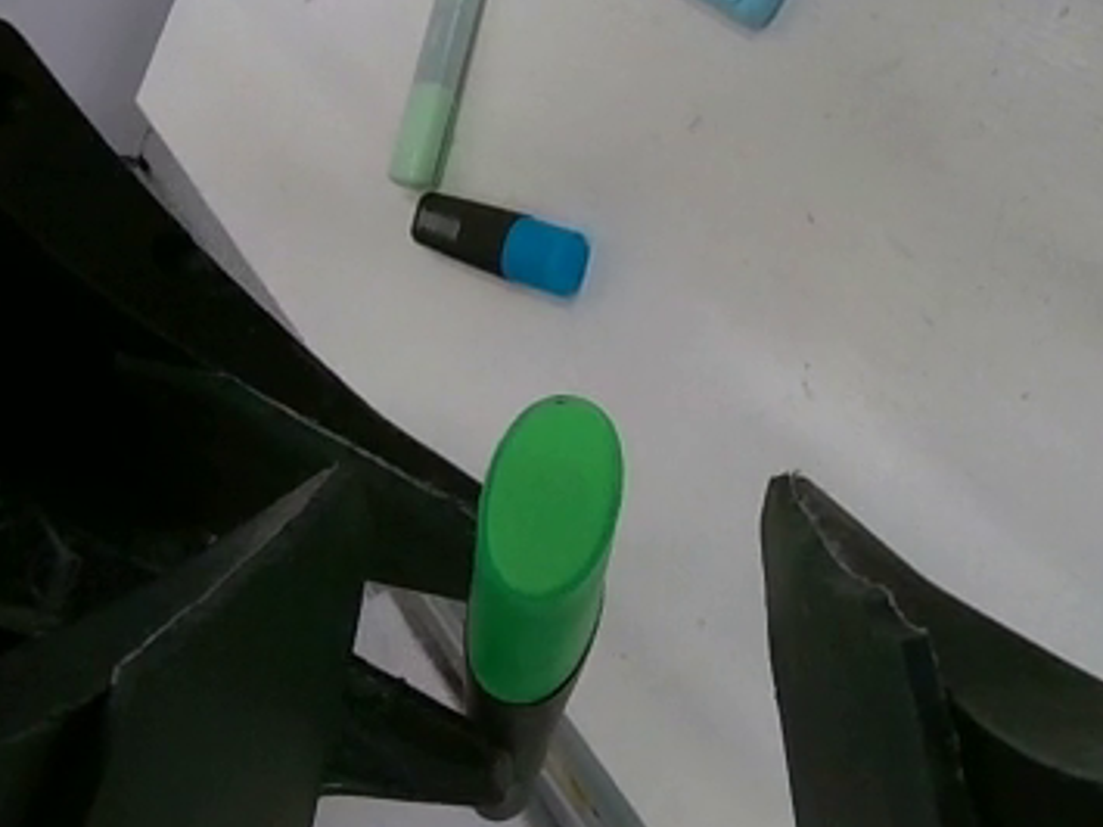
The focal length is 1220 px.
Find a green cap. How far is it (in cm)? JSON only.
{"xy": [545, 517], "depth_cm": 13.2}
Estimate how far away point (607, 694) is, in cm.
43.7
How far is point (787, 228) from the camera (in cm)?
40.7
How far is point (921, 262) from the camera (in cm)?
37.0
